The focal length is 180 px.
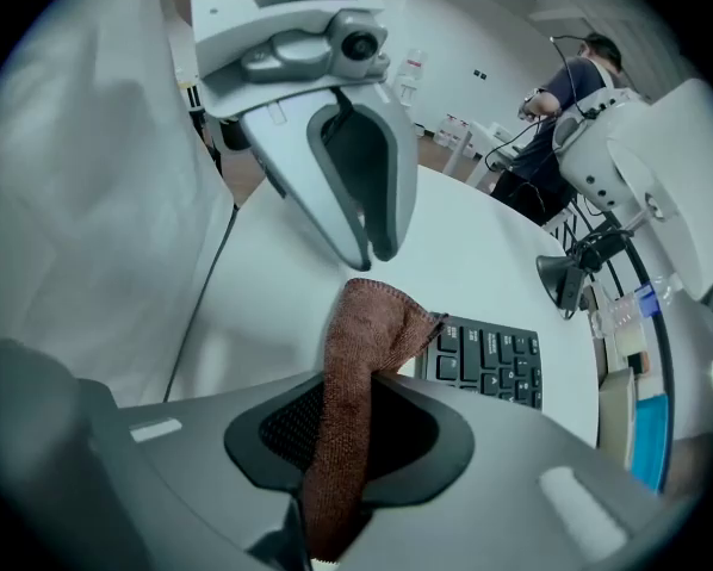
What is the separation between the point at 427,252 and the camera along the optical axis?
0.572 feet

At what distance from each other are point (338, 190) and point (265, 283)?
89 millimetres

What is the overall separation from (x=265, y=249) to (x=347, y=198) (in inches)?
3.65

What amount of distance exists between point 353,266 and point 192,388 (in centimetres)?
13.6

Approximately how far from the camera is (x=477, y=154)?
2.50 meters

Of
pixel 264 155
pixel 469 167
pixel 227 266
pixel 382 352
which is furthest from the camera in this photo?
pixel 469 167

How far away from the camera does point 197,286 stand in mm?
113

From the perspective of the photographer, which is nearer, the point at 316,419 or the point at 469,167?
the point at 316,419

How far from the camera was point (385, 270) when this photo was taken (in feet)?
0.51

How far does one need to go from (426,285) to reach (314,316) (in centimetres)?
10.0

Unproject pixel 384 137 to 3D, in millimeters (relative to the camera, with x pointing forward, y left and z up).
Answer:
(87, -17, 85)

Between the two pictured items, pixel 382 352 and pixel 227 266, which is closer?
pixel 382 352

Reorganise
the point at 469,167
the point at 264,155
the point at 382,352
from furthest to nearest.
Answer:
the point at 469,167 > the point at 382,352 > the point at 264,155

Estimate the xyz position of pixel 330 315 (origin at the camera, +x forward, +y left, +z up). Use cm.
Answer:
(12.8, 1.8, -2.2)

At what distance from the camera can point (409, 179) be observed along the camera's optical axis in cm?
10.0

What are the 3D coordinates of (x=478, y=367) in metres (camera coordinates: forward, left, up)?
(0.110, -0.088, -0.059)

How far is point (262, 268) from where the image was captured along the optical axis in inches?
5.27

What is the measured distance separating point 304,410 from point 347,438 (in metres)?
0.02

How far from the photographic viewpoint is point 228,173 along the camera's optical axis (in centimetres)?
139.4

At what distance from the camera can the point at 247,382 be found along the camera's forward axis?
9.7 cm

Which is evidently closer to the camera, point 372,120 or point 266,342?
point 372,120

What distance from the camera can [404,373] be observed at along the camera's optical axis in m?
0.12

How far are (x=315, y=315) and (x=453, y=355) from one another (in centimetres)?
10.2
